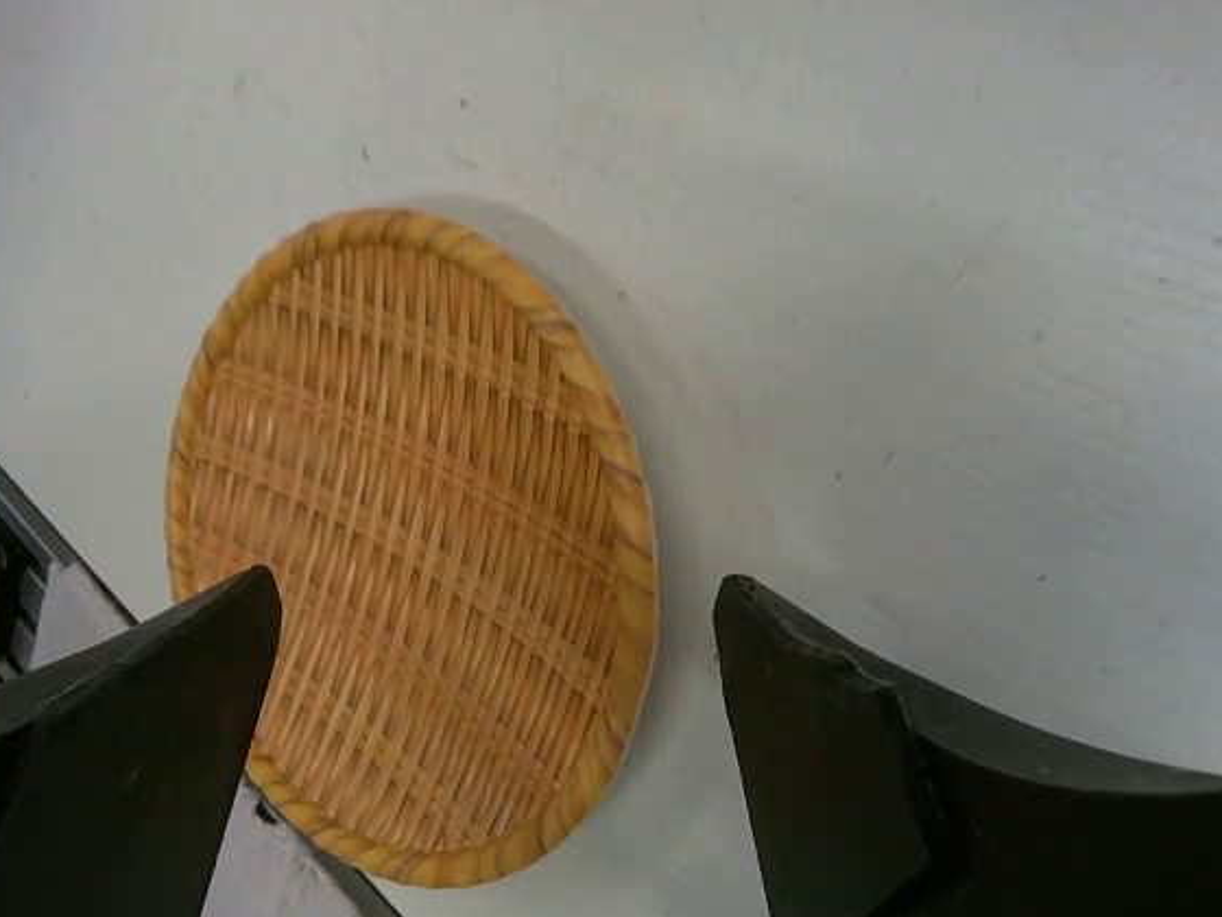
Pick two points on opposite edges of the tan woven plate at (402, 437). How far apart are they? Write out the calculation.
True span ≈ 17.0 cm
Edge pixels: (288, 240), (544, 852)
Span in pixels = √((544 − 288)² + (852 − 240)²) = 663 px
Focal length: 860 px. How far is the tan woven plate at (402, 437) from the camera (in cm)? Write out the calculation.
Depth = focal length × true span ÷ span in pixels = 860 × 17.0 ÷ 663 = 22.1 cm
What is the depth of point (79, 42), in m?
0.329
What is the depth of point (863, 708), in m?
0.089
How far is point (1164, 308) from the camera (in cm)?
14.0
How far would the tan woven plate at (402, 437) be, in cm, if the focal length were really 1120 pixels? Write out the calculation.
Depth = focal length × true span ÷ span in pixels = 1120 × 17.0 ÷ 663 = 28.7 cm
